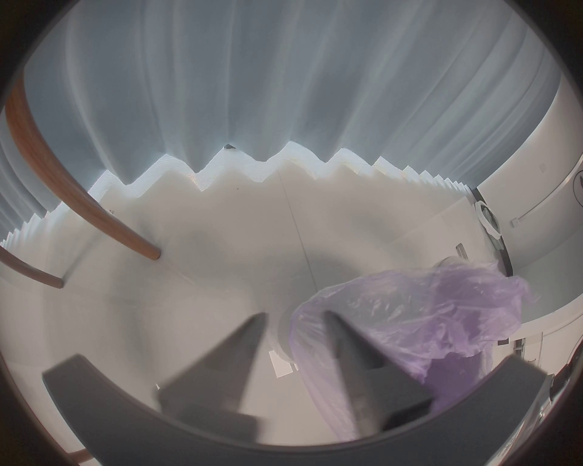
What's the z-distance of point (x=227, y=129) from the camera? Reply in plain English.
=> Point (x=227, y=129) sits about 35.0 centimeters away.
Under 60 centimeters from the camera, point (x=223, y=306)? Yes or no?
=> yes
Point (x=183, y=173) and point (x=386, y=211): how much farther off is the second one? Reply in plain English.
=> Looks like 12.0 centimeters.
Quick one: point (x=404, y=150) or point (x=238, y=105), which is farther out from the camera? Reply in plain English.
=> Point (x=404, y=150) sits farther back.
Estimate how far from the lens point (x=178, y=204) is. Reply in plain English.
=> The depth is 33.4 centimeters.
